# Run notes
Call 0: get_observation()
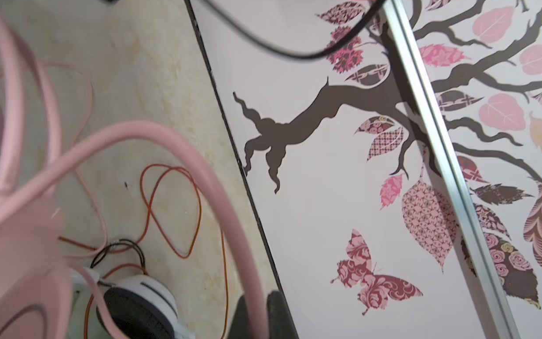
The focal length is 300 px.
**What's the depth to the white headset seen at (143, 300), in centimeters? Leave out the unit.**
34.8

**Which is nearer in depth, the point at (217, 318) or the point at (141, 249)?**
point at (141, 249)

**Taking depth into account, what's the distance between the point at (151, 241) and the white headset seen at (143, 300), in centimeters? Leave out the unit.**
13.5

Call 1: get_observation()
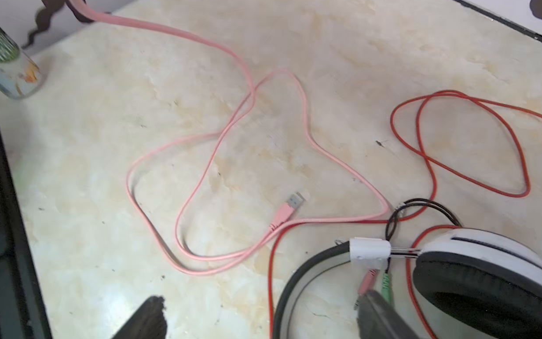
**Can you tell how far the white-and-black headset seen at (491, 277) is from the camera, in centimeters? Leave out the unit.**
21.7

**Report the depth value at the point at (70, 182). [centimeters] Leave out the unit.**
39.5

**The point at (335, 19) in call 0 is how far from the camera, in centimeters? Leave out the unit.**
58.5

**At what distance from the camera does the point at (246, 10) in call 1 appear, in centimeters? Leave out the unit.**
52.3

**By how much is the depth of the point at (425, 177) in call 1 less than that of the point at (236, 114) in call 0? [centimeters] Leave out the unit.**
38.0

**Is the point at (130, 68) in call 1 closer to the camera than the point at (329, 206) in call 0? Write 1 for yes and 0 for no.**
1

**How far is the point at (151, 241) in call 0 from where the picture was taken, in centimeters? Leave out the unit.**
47.1

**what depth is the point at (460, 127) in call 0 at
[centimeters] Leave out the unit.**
53.3

